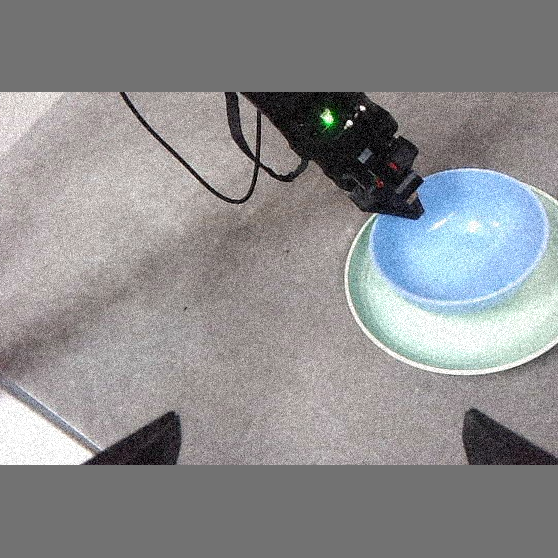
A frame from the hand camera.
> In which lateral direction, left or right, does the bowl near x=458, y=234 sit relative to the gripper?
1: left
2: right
2
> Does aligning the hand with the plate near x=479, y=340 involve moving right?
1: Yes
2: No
1
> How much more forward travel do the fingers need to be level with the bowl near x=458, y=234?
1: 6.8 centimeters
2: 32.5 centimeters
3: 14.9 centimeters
2
